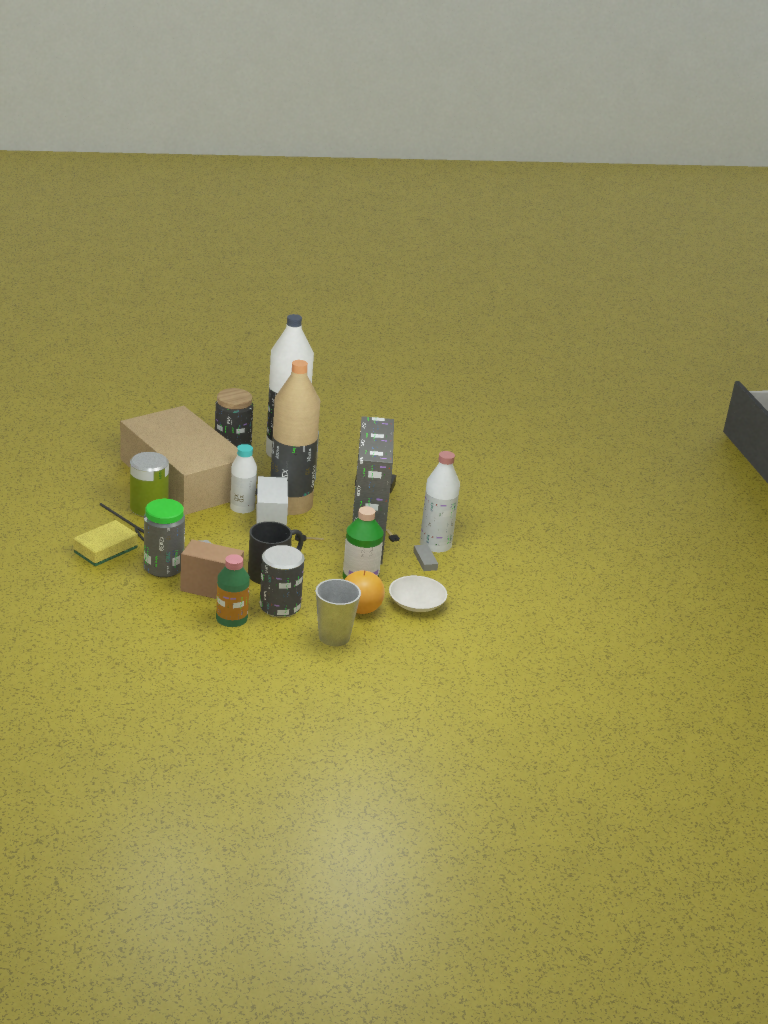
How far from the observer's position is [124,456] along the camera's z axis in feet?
9.658

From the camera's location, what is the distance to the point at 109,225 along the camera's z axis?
13.506ft

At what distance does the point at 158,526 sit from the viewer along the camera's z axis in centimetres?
254.7

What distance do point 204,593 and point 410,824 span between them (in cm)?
65.8

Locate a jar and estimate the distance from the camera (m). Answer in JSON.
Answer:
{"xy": [163, 537], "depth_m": 2.557}

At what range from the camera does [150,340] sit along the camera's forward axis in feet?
11.398

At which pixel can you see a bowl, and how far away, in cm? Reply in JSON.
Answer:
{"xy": [418, 593], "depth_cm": 263.0}

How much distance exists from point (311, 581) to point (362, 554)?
11.4 cm

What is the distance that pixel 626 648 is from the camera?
254.6cm

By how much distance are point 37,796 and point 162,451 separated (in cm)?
90.8

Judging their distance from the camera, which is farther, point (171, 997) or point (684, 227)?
point (684, 227)

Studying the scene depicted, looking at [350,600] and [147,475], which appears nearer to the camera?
[350,600]

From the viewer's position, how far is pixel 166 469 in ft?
9.010

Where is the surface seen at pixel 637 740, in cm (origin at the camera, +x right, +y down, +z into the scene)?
(41.3, 37.2, 232.7)

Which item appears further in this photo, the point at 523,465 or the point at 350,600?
the point at 523,465

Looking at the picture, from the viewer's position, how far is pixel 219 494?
9.282ft

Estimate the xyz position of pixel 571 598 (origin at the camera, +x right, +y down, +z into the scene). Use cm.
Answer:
(35.0, 16.2, 266.8)

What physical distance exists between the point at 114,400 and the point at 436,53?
215.7 centimetres

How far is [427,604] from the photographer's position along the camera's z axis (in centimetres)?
260.2
